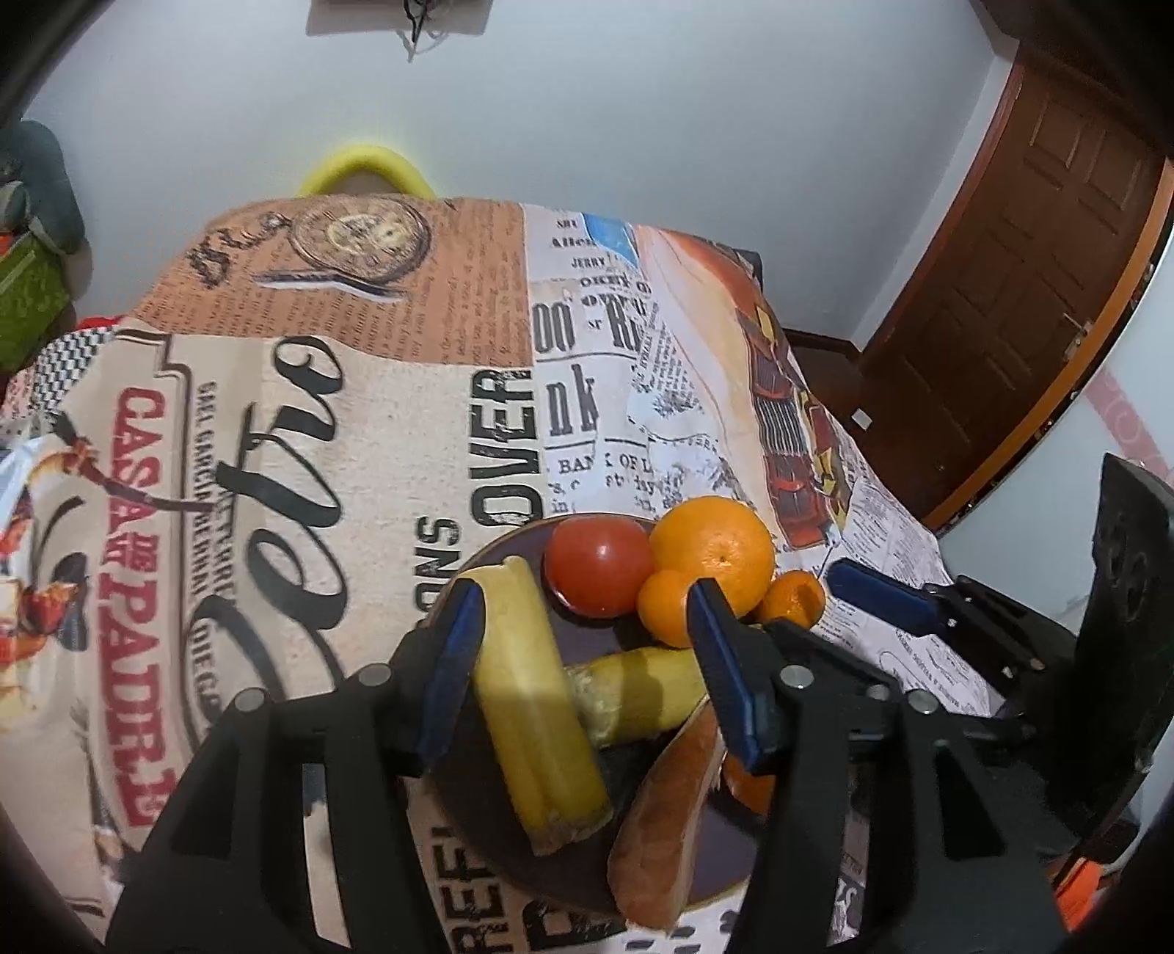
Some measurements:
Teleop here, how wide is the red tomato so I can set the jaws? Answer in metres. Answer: Roughly 0.047m
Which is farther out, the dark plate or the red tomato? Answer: The red tomato
